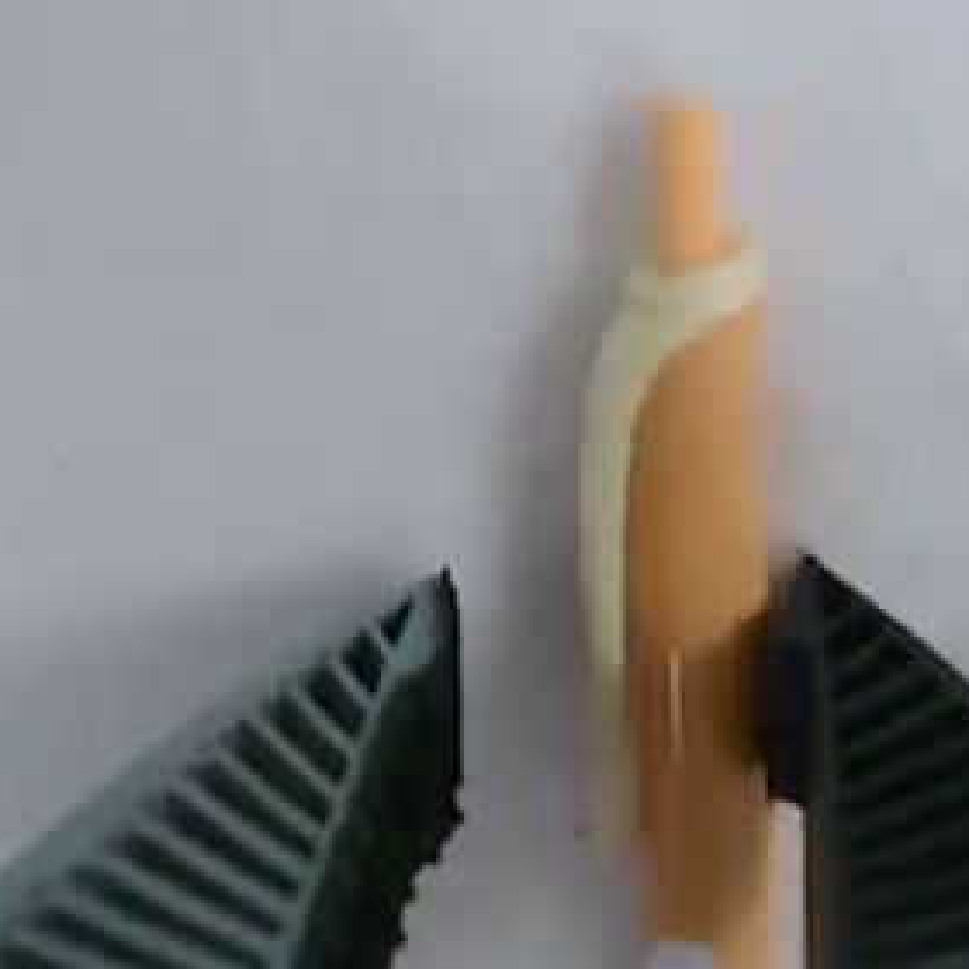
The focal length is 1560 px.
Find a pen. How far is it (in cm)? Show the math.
Location: (673, 403)
Opposite edges: (591, 634), (757, 630)
Size in the image = √((757 − 591)² + (634 − 630)²) = 166 px
Actual size ≈ 1.4 cm
Distance = focal length × actual size / size in the image = 1560 × 1.4 / 166 = 13.2 cm
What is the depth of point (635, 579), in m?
0.129
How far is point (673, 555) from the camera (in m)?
0.127
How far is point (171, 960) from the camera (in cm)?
9.2
